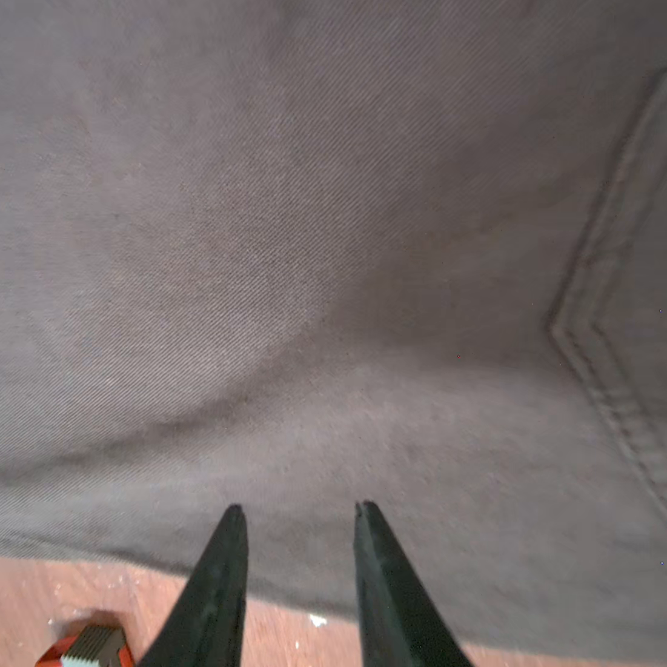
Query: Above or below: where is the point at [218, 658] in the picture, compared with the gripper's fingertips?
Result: below
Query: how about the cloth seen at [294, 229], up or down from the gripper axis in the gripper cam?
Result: up
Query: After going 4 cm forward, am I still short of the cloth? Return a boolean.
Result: true
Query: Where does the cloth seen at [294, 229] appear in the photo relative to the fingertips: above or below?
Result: above
